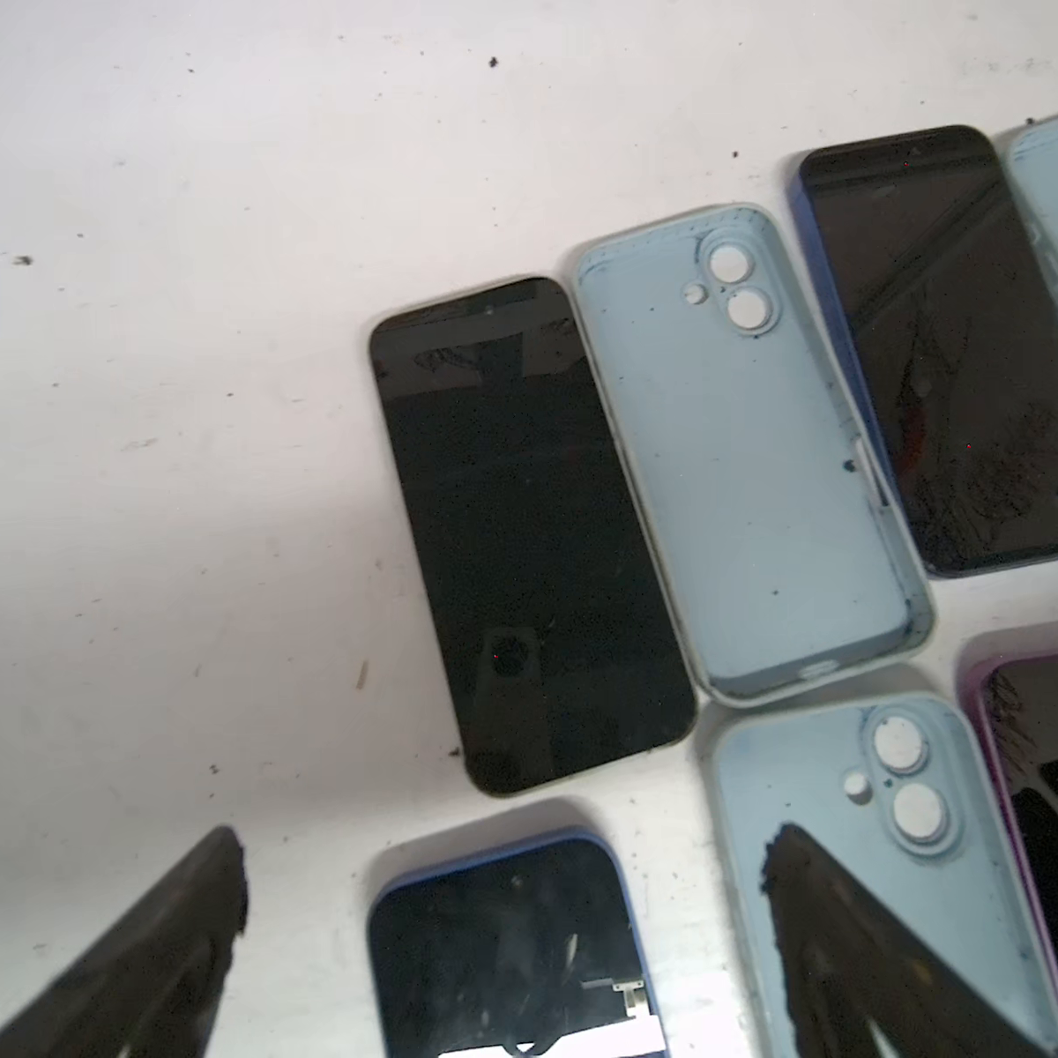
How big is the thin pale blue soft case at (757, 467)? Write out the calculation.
True span ≈ 15.3 cm
Opposite edges: (676, 219), (826, 679)
Span in pixels = √((826 − 676)² + (679 − 219)²) = 484 px
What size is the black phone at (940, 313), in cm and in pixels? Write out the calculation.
True span ≈ 14.7 cm
Opposite edges: (876, 139), (1032, 561)
Span in pixels = √((1032 − 876)² + (561 − 139)²) = 450 px
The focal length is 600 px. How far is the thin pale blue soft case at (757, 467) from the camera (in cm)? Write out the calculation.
Depth = focal length × true span / span in pixels = 600 × 15.3 / 484 = 19.0 cm
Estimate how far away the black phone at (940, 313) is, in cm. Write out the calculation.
Depth = focal length × true span / span in pixels = 600 × 14.7 / 450 = 19.6 cm
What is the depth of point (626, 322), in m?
0.210
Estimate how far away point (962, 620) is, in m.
0.185
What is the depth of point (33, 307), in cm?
21.5
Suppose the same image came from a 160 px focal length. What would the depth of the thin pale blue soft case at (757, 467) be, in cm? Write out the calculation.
Depth = focal length × true span / span in pixels = 160 × 15.3 / 484 = 5.1 cm
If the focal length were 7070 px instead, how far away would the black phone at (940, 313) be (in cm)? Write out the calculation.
Depth = focal length × true span / span in pixels = 7070 × 14.7 / 450 = 231.0 cm
